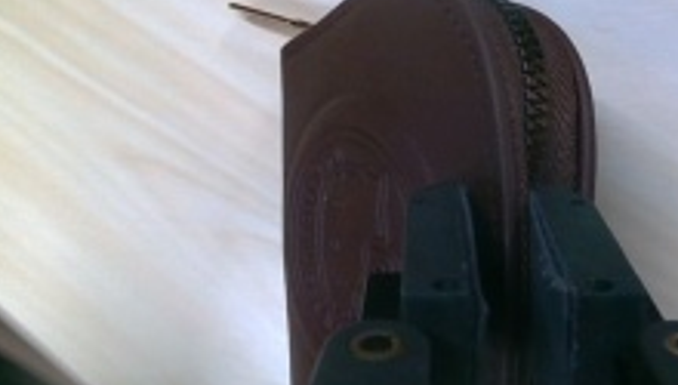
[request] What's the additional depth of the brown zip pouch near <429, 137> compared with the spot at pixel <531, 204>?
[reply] 24 mm
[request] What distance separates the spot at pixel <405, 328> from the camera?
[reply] 74 mm
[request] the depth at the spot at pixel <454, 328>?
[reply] 76 mm
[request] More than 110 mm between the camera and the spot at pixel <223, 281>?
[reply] yes
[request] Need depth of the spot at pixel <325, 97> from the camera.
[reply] 163 mm
